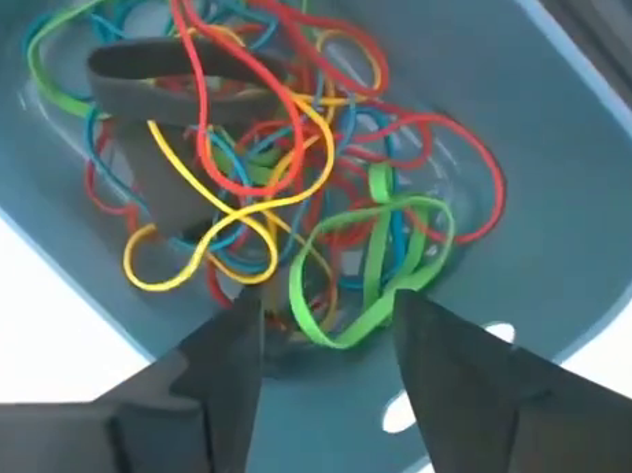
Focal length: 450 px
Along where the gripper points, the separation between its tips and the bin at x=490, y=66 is 4 cm.
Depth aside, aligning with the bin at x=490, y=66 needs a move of 5 cm to the right and 6 cm up.
